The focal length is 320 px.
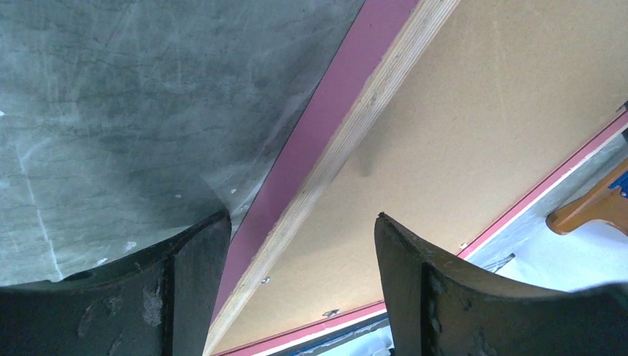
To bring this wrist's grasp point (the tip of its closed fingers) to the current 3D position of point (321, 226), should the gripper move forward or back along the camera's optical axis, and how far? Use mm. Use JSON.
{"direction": "forward", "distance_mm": 42}

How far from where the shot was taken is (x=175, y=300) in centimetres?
9.2

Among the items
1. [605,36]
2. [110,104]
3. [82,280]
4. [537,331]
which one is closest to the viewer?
[537,331]

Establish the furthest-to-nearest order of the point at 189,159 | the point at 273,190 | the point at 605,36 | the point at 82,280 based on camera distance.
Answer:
the point at 605,36 → the point at 273,190 → the point at 189,159 → the point at 82,280

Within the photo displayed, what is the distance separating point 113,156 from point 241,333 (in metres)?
0.197

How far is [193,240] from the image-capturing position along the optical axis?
0.344ft

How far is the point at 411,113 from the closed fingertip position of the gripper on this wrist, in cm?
7.3

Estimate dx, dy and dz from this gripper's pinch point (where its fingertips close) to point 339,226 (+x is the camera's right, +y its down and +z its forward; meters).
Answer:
(0.023, 0.012, 0.054)

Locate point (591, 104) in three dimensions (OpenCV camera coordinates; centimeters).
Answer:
(23.7, -6.4, 26.9)

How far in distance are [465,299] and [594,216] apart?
0.689 m

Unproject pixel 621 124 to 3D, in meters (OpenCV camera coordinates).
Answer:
(0.327, -0.059, 0.335)

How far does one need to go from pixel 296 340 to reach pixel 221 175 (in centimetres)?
23.8

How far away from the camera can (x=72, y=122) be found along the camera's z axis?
8.9 centimetres

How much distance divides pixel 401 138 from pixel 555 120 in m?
0.179

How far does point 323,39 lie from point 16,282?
0.147m

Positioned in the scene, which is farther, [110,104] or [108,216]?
[108,216]

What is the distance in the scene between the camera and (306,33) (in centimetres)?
10.2

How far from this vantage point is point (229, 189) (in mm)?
139

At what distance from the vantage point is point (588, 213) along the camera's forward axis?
1.816ft

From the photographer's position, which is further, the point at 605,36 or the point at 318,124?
the point at 605,36

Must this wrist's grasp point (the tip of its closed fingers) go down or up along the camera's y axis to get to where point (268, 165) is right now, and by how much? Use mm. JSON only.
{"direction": "up", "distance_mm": 24}

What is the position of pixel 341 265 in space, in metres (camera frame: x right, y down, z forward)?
(0.023, 0.067, 0.253)

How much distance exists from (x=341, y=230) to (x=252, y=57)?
0.136 m

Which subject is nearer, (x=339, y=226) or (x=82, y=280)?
(x=82, y=280)

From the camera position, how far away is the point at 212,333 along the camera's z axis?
19.1 centimetres

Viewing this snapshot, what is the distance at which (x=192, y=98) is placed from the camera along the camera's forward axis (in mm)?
100

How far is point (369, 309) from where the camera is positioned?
1.266ft
